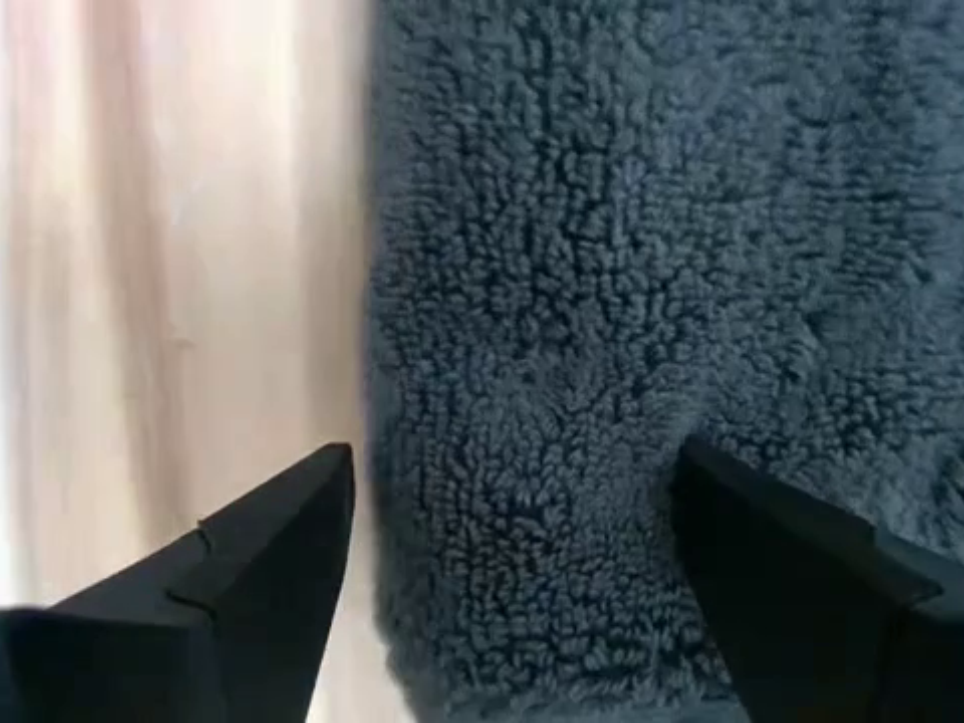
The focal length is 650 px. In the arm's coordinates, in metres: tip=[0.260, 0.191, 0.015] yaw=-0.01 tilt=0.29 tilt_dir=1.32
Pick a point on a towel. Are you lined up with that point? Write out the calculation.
Towel: pixel (738, 207)
Where the gripper would land: (518, 473)
Error right in the picture ≈ 0.037 m
Error up in the picture ≈ 0.045 m
Picture right, in the arm's axes = (cos(yaw), sin(yaw)) = (cos(-0.01), sin(-0.01)) = (1.000, -0.010)
Picture up, in the arm's axes = (-sin(yaw), cos(yaw)) = (0.010, 1.000)
Move = error right × picture right + error up × picture up = 0.037 × (1.000, -0.010) + 0.045 × (0.010, 1.000) = (0.037, 0.045) m
New position = tip + move = (0.260, 0.191) + (0.037, 0.045) = (0.297, 0.236) m
Distance to move = √(0.037² + 0.045²) = 0.058 m
Lined up (within 0.02 m)? 0.058 ≥ 0.02, so no
